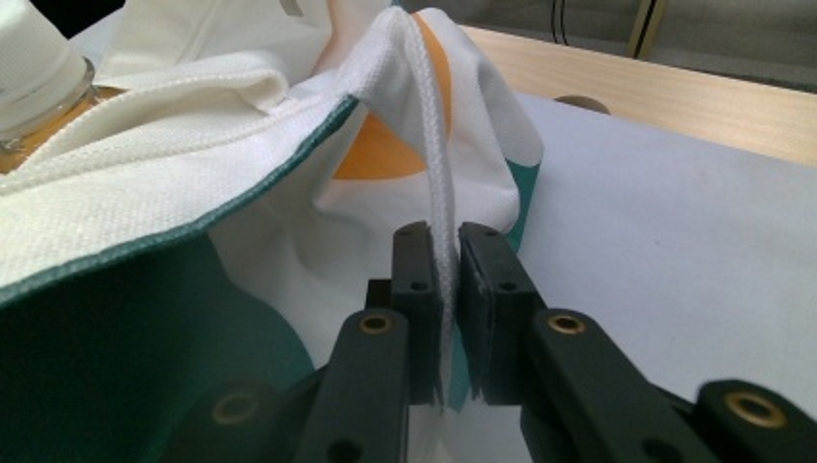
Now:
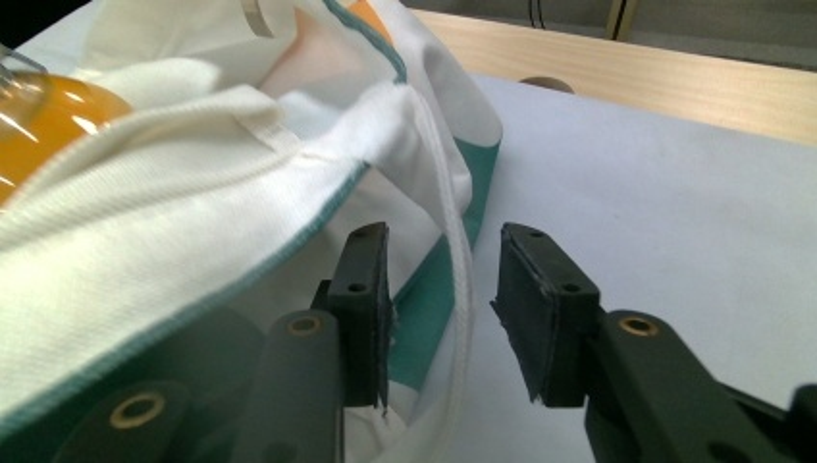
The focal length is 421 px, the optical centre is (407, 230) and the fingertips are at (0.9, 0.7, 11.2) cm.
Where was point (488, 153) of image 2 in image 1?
[530, 172]
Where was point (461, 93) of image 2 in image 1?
[508, 111]
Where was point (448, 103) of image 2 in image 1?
[497, 121]
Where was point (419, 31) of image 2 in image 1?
[469, 47]
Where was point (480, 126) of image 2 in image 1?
[524, 145]
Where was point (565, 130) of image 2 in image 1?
[603, 152]
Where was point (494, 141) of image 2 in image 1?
[535, 161]
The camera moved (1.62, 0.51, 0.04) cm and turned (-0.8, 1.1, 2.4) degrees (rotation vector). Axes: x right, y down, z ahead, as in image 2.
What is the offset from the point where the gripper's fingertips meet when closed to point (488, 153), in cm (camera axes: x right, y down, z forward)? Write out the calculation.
Match in image 1: (530, 172)
Lens distortion: small
With the camera's turn undone = (530, 172) rotated by (0.8, -1.1, -2.4) degrees = (519, 161)
Shift in x = 519 - 488 = 31 px
Pixels from centre = 519 - 407 = 112 px
Depth = (focal length · move right - pixels from centre · move ahead) / shift = (421 · 1.62 - 112 · 0.04) / 31 = (682.02 - 4.48) / 31 = 677.54 / 31 = 21.9 cm
Right of the camera = (x - centre x) · depth / focal length = (488 - 407) · 21.9 / 421 = 4.2 cm
Down from the camera = (y - centre y) · depth / focal length = (153 - 230) · 21.9 / 421 = -4.0 cm
From the fingertips = (right, down, depth) - fingertips = (4.2, -4.0, 21.9) - (0.9, 0.7, 11.2) = (3.3, -4.7, 10.7) cm
Between the fingers? no
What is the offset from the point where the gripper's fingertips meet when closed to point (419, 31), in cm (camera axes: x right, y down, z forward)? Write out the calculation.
Match in image 1: (469, 47)
Lens distortion: small
With the camera's turn undone = (469, 47) rotated by (0.8, -1.1, -2.4) degrees = (453, 38)
Shift in x = 453 - 419 = 34 px
Pixels from centre = 453 - 407 = 46 px
Depth = (focal length · move right - pixels from centre · move ahead) / shift = (421 · 1.62 - 46 · 0.04) / 34 = (682.02 - 1.84) / 34 = 680.18 / 34 = 20.0 cm
Right of the camera = (x - centre x) · depth / focal length = (419 - 407) · 20.0 / 421 = 0.6 cm
Down from the camera = (y - centre y) · depth / focal length = (31 - 230) · 20.0 / 421 = -9.5 cm
From the fingertips = (right, down, depth) - fingertips = (0.6, -9.5, 20.0) - (0.9, 0.7, 11.2) = (-0.3, -10.2, 8.8) cm
Between the fingers? no
